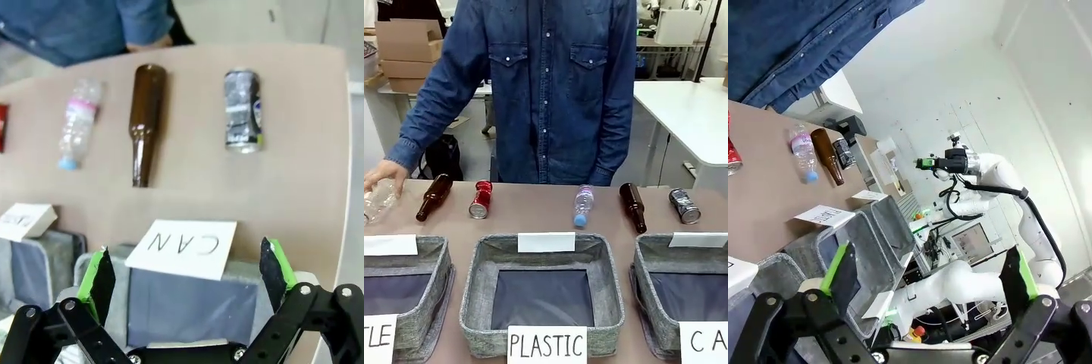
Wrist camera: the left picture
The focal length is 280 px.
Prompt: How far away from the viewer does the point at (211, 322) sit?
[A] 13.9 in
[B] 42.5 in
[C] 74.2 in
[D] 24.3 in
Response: [A]

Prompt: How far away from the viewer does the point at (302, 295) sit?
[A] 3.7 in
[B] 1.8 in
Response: [A]

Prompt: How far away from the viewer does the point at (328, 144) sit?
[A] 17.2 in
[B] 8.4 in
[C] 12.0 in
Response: [C]

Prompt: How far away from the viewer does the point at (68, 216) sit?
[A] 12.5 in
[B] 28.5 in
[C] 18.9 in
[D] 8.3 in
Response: [C]

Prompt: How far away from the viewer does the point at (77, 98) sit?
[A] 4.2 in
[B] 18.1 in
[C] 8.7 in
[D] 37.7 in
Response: [B]

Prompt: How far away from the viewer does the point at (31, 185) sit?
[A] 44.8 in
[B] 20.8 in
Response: [B]

